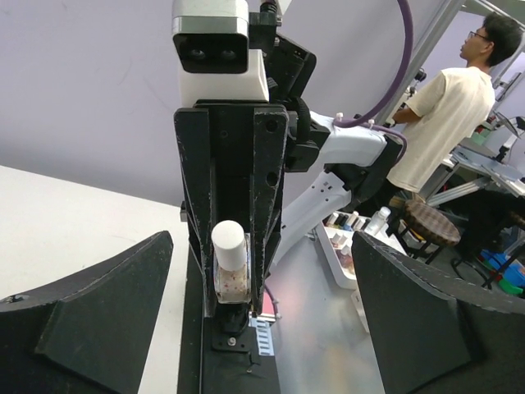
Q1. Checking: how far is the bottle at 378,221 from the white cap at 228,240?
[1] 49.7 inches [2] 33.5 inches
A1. 2

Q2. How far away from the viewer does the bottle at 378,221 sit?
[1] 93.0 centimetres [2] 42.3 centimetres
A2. 1

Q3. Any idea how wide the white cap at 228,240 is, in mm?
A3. 15 millimetres

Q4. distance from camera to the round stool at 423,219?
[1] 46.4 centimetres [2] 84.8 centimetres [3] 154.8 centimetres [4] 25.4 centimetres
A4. 3

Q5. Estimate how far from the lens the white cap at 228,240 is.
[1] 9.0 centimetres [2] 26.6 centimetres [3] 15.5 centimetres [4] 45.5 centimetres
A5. 3

